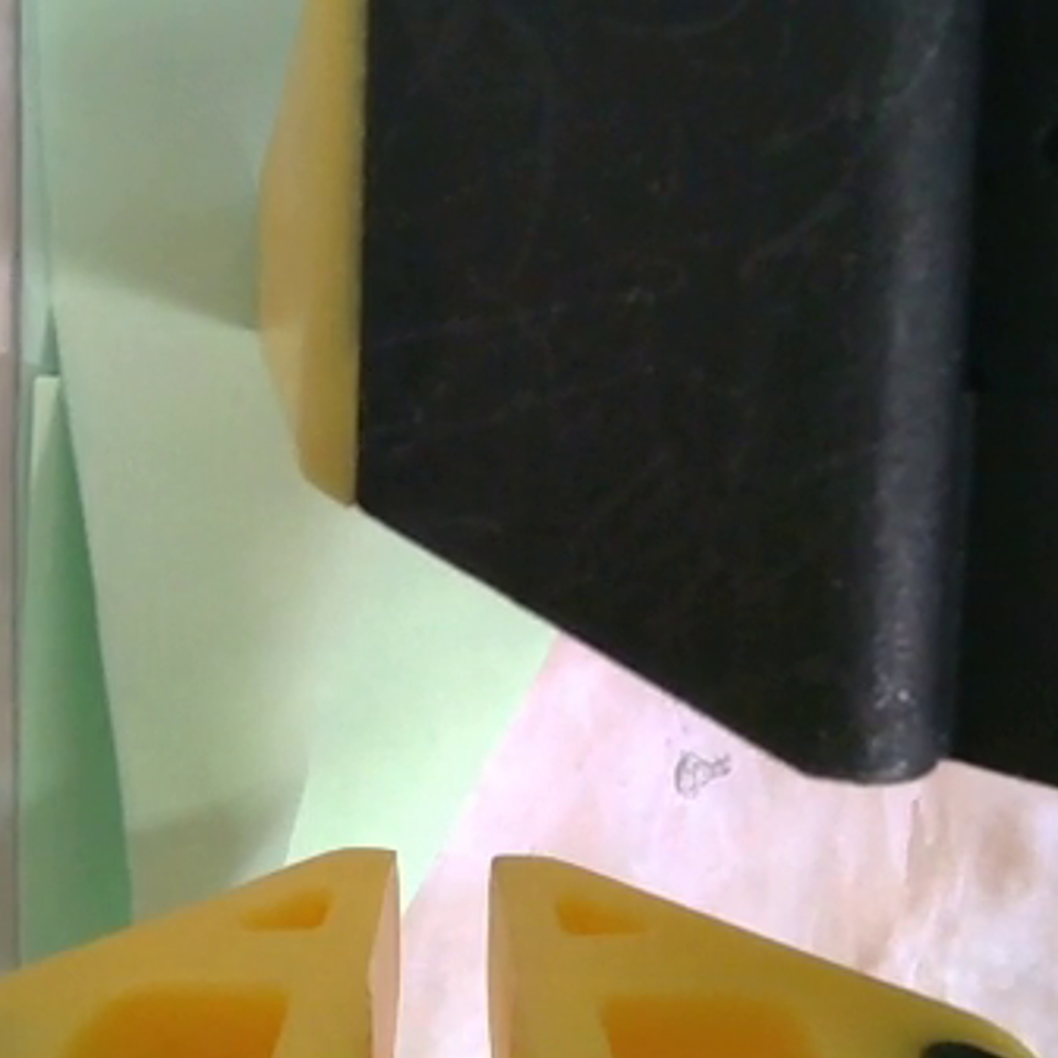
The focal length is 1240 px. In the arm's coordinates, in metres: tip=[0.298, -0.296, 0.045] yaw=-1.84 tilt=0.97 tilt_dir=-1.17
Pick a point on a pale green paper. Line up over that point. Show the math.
Pale green paper: at (316, 684)
Going straight down, the gripper lands at: (199, 846)
Gap right in the picture ≈ 0.014 m
Gap up in the picture ≈ 0.014 m
Picture right, in the arm's axes = (cos(yaw), sin(yaw)) = (cos(-1.84), sin(-1.84)) = (-0.266, -0.964)
Picture up, in the arm's axes = (-sin(yaw), cos(yaw)) = (0.964, -0.266)
Move = gap right · picture right + gap up · picture up = 0.014 · (-0.266, -0.964) + 0.014 · (0.964, -0.266) = (0.010, -0.017) m
New position = tip + move = (0.298, -0.296) + (0.010, -0.017) = (0.308, -0.313) m
Distance to move = √(0.010² + (-0.017)²) = 0.01972 m
Lined up before moving (within 0.02 m)? 0.01972 < 0.02, so yes
